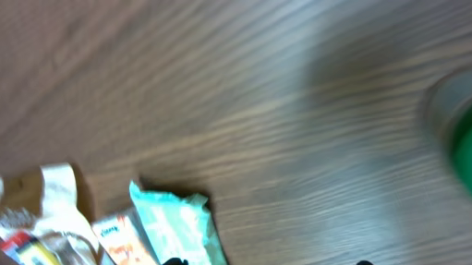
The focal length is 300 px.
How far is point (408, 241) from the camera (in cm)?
27.5
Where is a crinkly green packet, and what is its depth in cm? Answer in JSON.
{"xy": [177, 222], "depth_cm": 28.4}
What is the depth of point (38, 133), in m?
0.307
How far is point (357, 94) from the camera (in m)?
0.230
